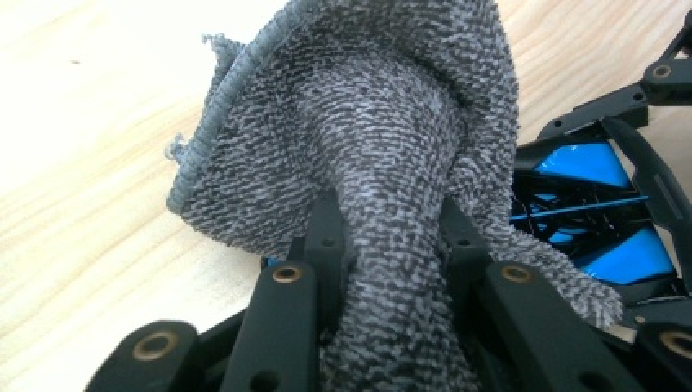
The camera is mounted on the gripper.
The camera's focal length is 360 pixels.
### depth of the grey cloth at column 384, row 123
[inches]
Somewhere near 3 in.

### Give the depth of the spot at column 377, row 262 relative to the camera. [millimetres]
The camera is 69 mm from the spot at column 377, row 262.

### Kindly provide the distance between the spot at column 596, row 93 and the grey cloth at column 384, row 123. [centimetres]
~16 cm

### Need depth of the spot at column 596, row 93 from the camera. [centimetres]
Around 18 cm.

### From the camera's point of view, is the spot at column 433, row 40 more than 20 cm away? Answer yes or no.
No.

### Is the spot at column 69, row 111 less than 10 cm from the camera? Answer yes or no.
No.

